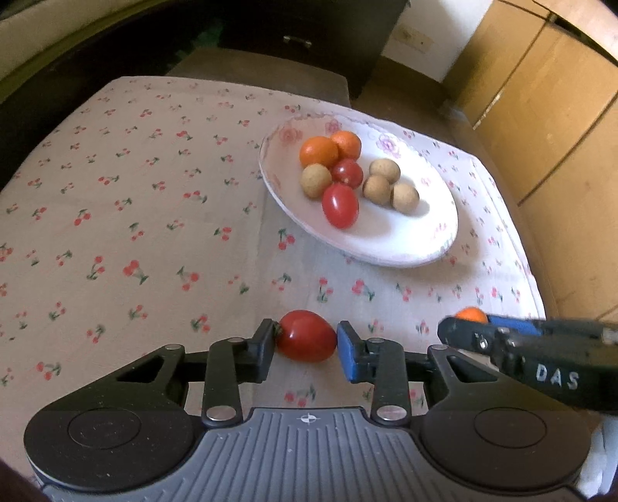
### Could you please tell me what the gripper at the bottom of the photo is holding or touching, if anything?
A small red tomato

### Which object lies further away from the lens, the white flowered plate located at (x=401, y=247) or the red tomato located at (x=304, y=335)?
The white flowered plate is more distant.

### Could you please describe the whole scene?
A black gripper is over a table covered with a white cloth printed with small red cherries. A white flowered dish holds small red, orange and tan round items, and a second black gripper marked "DAS" reaches in from the right. Wooden panels and dark furniture are visible in the background.

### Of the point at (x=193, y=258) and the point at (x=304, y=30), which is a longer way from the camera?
Looks like the point at (x=304, y=30).

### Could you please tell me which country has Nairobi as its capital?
Nairobi is the capital of Kenya.

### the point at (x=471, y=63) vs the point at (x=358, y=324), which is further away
That's the point at (x=471, y=63).

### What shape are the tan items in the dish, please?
Round, like small balls

